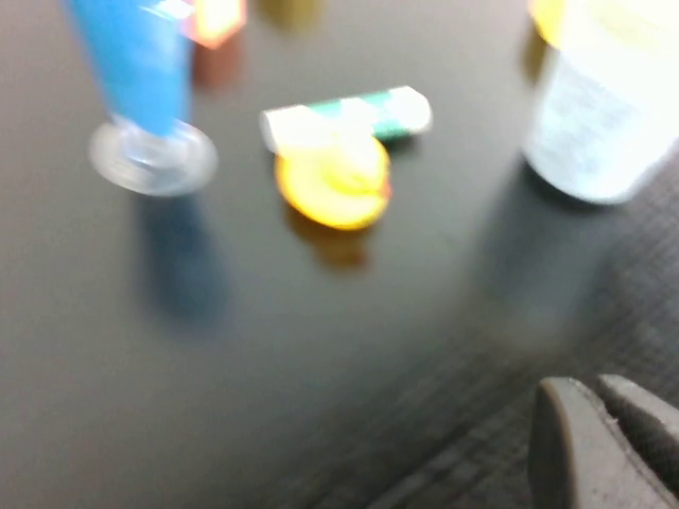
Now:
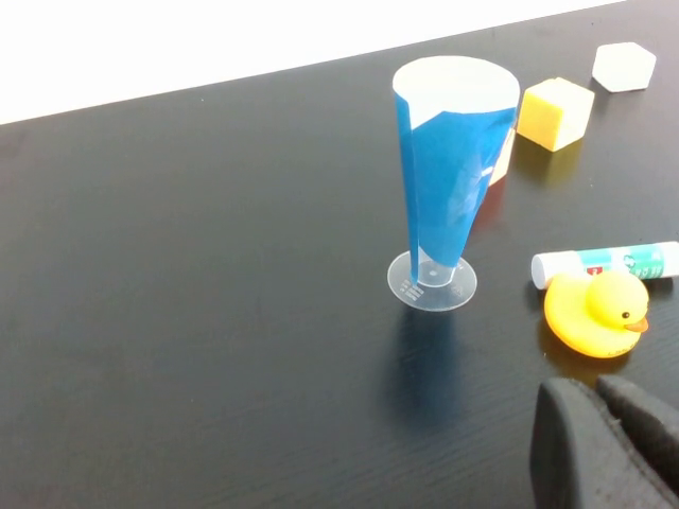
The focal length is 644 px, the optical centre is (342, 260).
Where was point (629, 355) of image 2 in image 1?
[373, 219]
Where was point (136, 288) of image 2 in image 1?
out of view
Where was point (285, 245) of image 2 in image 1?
out of view
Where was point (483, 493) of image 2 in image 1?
[218, 394]
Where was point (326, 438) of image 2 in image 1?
[27, 365]
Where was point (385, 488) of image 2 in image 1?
[103, 411]
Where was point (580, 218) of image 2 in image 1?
[327, 71]
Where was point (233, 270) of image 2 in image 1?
out of view
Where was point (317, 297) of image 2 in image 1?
[12, 190]
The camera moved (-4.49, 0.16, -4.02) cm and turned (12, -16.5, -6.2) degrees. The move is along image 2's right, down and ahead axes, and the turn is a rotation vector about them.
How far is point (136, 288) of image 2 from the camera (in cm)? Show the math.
Same point in image 1: out of view, so can't triangulate
Depth by eye ~ 38.2 cm
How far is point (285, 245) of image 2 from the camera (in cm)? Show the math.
Same point in image 1: out of view, so can't triangulate
Depth by eye ~ 41.2 cm
